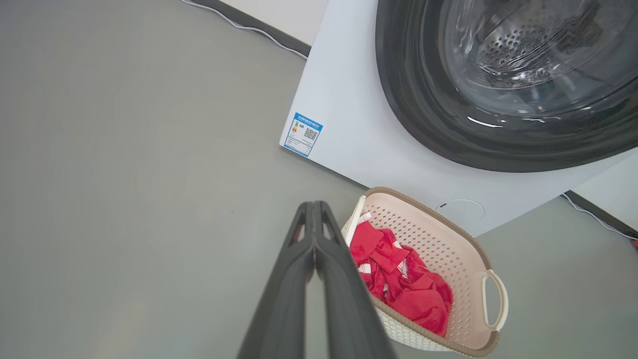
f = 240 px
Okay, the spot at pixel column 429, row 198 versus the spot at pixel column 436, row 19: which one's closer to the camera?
spot at pixel column 436, row 19
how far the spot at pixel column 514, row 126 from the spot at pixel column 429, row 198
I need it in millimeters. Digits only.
237
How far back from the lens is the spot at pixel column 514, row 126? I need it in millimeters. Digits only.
435
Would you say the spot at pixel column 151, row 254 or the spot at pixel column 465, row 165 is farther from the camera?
spot at pixel column 465, row 165
